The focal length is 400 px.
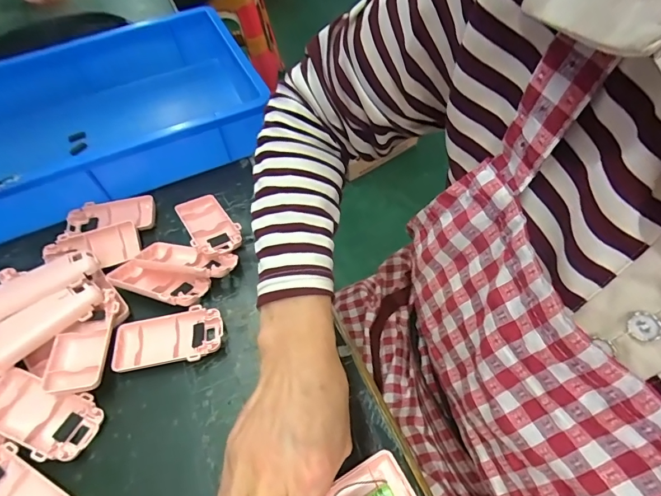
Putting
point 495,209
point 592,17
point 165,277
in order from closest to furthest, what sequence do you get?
point 592,17 → point 495,209 → point 165,277

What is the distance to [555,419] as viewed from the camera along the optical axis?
192mm

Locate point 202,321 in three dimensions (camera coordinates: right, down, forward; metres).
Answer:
(-0.119, 0.069, 0.371)

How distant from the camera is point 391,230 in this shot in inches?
60.73

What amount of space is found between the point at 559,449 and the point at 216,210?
38.5 cm

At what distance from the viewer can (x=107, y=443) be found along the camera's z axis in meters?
0.323

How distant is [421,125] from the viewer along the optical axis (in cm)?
28.3

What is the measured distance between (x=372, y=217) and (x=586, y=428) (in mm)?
1306

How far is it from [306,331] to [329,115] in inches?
6.36

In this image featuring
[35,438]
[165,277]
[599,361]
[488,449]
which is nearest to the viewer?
[599,361]

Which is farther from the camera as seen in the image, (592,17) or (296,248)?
(296,248)

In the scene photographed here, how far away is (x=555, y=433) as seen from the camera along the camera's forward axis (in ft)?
0.631

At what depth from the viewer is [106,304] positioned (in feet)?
1.225

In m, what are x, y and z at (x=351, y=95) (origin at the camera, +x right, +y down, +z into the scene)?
(0.015, -0.107, 0.279)

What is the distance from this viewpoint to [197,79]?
69.6 centimetres

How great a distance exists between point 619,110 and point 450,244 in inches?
4.18

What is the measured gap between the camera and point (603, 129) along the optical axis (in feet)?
0.550

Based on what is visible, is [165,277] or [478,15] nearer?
[478,15]

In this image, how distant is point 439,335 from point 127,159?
377 millimetres

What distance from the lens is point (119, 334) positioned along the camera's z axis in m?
0.366

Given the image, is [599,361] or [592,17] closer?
[592,17]

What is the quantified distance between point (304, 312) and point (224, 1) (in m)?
1.835

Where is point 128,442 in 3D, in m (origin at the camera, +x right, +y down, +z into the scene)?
(-0.164, 0.158, 0.323)
